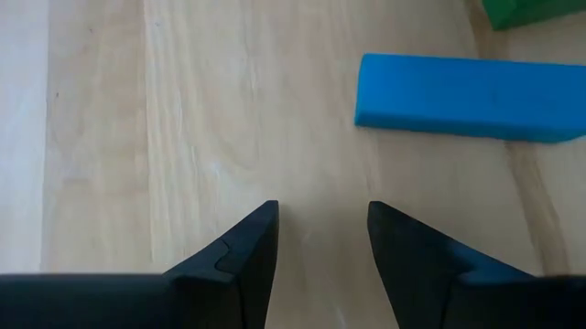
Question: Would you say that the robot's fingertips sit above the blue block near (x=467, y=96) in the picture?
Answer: no

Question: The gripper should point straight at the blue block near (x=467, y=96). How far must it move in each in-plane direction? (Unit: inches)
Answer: right 1.9 inches, then up 1.7 inches

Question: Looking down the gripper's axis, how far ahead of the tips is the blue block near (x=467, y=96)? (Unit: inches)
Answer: 0.3 inches

